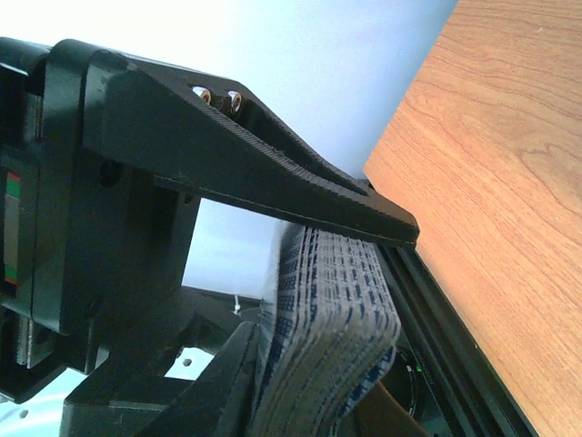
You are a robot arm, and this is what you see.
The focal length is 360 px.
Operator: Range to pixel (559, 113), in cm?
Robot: 23.6
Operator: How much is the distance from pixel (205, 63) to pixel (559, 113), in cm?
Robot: 35.8
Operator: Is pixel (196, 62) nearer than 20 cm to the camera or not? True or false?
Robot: False.
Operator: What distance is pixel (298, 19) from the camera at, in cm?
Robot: 40.9
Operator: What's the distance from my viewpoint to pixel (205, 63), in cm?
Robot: 42.4
